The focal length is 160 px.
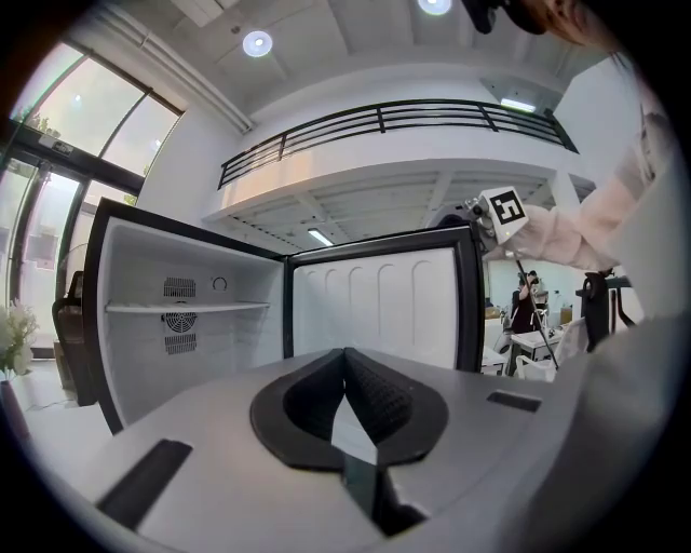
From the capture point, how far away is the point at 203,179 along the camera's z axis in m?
2.26

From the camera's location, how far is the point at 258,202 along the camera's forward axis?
2.09 metres

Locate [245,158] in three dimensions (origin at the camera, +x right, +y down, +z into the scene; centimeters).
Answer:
(-182.7, -210.2, 240.0)

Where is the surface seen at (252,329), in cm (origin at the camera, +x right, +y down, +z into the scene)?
(-27.1, 17.6, 42.9)

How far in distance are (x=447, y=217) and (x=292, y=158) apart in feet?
7.35

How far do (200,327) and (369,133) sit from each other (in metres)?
2.51

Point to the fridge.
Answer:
[185, 325]

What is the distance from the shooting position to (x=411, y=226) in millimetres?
3521

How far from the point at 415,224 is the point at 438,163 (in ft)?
7.00

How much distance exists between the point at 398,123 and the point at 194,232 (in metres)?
2.55

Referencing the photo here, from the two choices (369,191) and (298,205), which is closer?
(369,191)

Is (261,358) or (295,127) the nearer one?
(261,358)

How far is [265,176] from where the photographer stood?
1915mm

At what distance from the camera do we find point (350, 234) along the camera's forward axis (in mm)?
4232

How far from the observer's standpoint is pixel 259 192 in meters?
1.91

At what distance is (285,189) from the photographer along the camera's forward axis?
185.1 centimetres

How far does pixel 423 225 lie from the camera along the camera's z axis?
3262 millimetres
